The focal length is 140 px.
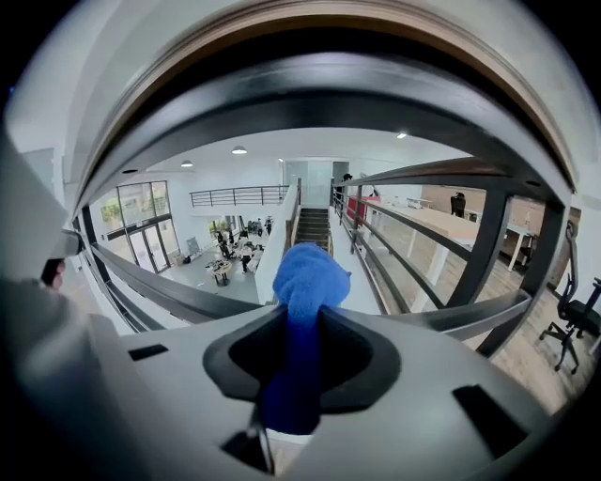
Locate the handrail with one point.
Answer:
(310, 57)

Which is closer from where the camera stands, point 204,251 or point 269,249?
point 269,249

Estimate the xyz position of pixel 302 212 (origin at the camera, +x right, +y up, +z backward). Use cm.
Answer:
(-0.7, 93.9, -583.8)

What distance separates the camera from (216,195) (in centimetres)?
653.5

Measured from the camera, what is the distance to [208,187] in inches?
256.76

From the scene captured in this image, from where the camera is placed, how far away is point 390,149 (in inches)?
181.50

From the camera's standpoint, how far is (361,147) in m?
4.83

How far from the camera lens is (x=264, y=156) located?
5476 millimetres

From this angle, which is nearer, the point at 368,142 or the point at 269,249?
the point at 269,249

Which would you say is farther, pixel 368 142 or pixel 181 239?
pixel 181 239

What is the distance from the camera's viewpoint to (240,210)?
21.426 ft

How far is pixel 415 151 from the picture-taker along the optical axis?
14.324 feet

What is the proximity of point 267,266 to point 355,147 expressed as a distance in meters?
5.37

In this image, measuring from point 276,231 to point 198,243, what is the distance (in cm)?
699.2

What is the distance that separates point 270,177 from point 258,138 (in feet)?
5.74

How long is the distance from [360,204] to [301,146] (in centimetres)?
492.5

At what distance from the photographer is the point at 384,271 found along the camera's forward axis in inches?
31.23

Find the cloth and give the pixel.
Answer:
[299,311]

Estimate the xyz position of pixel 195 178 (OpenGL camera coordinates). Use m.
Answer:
(-5.860, 3.132, -6.349)
